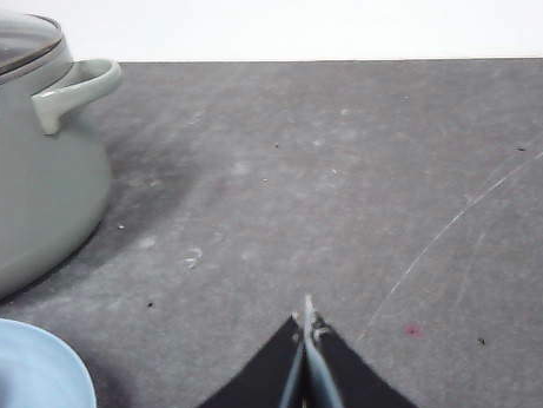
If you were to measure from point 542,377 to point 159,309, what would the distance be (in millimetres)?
216

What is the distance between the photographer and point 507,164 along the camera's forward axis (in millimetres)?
441

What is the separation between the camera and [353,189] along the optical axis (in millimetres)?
431

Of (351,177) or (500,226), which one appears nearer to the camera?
(500,226)

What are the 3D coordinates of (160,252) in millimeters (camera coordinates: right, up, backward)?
(-78, -35, -380)

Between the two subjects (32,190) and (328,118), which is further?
(328,118)

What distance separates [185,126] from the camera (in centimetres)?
58.1

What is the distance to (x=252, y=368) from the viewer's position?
0.097 m

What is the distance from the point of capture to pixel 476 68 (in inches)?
26.15

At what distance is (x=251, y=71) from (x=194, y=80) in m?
0.078

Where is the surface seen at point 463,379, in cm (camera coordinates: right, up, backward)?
(9.6, -8.8, -25.8)

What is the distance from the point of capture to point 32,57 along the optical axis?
320 mm

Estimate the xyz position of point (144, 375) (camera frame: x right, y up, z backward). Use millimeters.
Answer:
(-67, -91, -283)

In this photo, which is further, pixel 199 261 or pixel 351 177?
pixel 351 177

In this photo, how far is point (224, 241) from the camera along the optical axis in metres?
0.386

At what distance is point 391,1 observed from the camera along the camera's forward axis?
0.690 meters

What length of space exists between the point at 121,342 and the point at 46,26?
0.232 meters

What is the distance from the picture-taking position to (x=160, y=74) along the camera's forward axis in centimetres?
75.1

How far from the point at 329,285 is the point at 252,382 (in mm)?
243

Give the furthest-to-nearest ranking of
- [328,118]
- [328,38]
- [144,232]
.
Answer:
[328,38] → [328,118] → [144,232]

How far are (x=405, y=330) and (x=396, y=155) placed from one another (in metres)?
0.223

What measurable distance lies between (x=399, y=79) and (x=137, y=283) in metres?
0.442

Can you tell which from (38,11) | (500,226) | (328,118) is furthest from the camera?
(38,11)
